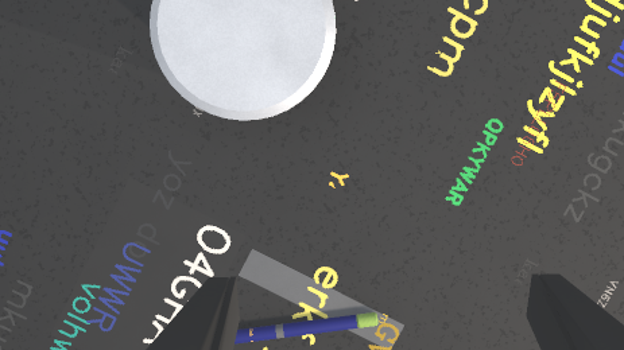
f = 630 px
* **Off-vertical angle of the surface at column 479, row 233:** 90 degrees
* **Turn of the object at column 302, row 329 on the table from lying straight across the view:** 7 degrees
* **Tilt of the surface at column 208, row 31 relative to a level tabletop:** 0 degrees
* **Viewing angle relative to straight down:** 9 degrees
